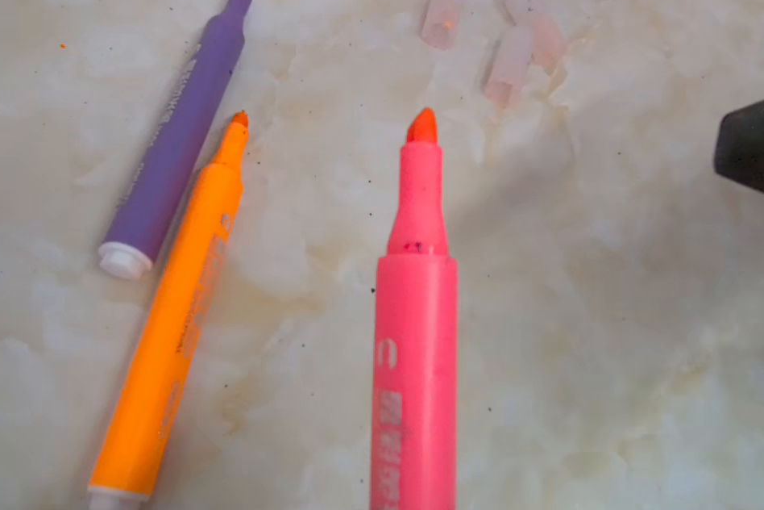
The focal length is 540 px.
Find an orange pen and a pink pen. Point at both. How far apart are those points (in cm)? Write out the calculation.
Orange pen: at (130, 458), depth ~ 14.0 cm
Pink pen: at (415, 277), depth ~ 9.1 cm
Difference across the image ~ 8.7 cm
Depth difference = 14.0 - 9.1 = 4.9 cm
Total distance = sqrt(difference across the image**2 + depth difference**2) = sqrt(8.7**2 + 4.9**2) = 10.0 cm
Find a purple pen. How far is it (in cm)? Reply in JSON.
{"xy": [141, 227], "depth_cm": 16.4}
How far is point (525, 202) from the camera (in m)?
0.228
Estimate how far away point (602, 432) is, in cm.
19.7
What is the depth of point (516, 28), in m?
0.261
